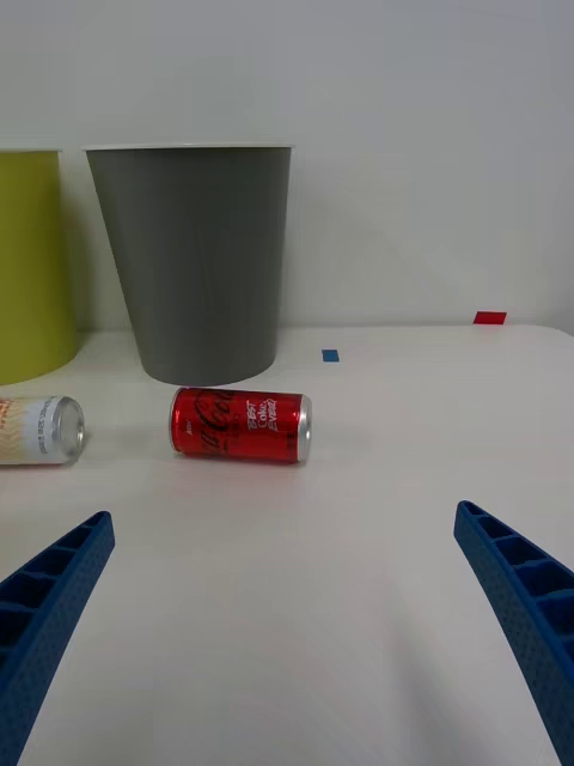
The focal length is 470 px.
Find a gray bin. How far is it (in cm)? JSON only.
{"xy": [201, 257], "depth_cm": 42.7}
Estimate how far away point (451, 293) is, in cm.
64.8
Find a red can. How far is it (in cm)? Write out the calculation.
Position in the image: (239, 425)
Edge pixels: (170, 422), (308, 430)
Span in the image = √((308 - 170)² + (430 - 422)²) = 138 px
Real span ≈ 10.6 cm
Distance from the camera = focal length · real span / span in the image = 470 · 10.6 / 138 = 36.1 cm
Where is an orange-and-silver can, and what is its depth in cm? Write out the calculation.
Position in the image: (41, 430)
Edge pixels: (41, 399), (43, 466)
Span in the image = √((43 - 41)² + (466 - 399)²) = 67 px
Real span ≈ 5.1 cm
Distance from the camera = focal length · real span / span in the image = 470 · 5.1 / 67 = 35.8 cm
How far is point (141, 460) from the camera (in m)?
0.377
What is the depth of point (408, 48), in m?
0.503
